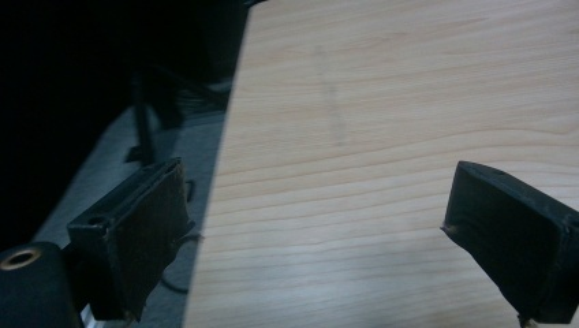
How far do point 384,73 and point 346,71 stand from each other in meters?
0.033

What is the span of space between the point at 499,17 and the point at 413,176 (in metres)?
0.216

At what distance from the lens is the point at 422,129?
187 millimetres

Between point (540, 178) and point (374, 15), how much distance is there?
0.258 meters

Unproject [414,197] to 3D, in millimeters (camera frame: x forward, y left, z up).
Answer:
(152, -64, -17)

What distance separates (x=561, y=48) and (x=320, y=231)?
228 mm

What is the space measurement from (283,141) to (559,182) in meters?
0.151

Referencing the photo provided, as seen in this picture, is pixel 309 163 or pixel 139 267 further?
pixel 309 163

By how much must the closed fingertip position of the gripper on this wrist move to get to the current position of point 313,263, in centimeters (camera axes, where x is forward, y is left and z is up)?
(2.5, -0.1, -3.9)

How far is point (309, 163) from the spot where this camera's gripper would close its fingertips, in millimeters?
73

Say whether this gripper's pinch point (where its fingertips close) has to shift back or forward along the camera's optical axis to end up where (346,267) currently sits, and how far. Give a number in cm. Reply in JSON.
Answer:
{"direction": "forward", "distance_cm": 2.0}

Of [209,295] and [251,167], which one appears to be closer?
[209,295]

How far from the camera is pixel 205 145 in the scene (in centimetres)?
151.8

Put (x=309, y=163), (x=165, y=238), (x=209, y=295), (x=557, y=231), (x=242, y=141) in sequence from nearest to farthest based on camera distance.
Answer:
(x=557, y=231) < (x=165, y=238) < (x=209, y=295) < (x=309, y=163) < (x=242, y=141)

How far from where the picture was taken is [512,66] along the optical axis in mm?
214

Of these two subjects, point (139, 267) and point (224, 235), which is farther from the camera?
point (224, 235)

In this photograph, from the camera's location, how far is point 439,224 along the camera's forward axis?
13.9 centimetres

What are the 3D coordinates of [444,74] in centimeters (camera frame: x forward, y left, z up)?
(22.4, -11.8, 6.8)

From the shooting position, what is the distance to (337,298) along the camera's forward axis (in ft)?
0.408

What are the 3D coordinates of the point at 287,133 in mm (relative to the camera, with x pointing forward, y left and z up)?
(213, 2, 22)

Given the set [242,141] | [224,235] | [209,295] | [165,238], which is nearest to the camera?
[165,238]

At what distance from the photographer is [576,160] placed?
0.147 m

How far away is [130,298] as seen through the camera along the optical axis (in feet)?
0.220

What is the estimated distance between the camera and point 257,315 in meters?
0.127

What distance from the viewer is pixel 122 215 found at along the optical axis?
0.065 meters

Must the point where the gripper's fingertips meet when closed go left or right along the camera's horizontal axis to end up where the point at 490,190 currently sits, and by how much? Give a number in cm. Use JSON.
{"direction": "right", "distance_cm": 4.3}

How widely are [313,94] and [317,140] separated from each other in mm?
57
